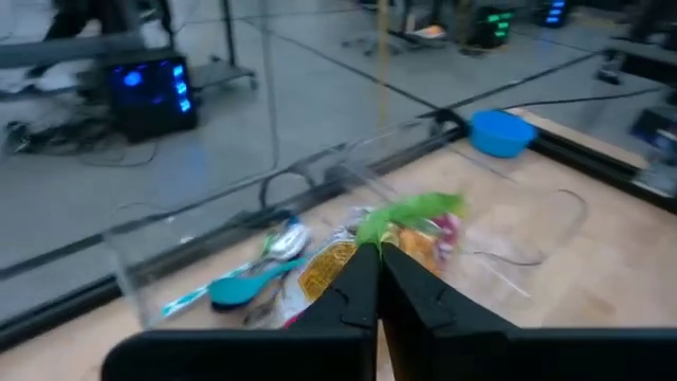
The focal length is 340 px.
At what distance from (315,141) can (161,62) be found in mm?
1057

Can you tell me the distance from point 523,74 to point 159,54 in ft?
11.444

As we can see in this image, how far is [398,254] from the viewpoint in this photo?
0.311 feet

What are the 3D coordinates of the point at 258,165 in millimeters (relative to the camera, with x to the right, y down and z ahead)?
(-497, -170, 2060)

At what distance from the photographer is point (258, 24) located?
14.061 ft

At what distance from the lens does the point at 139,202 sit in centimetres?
174.2

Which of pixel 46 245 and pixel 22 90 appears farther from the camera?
pixel 22 90

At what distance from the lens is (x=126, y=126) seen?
2104 mm

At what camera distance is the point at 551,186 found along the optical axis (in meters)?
0.586

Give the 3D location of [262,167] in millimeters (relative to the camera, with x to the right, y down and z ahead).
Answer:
(-467, -156, 2043)

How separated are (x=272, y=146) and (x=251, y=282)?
194.0 centimetres

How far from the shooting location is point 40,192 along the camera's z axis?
1764 mm

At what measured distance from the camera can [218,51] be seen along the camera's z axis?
10.384 feet

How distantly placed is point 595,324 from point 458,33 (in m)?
4.470

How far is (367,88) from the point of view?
3.079 metres

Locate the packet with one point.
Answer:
(407, 224)

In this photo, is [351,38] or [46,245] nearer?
[46,245]

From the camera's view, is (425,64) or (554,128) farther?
(425,64)
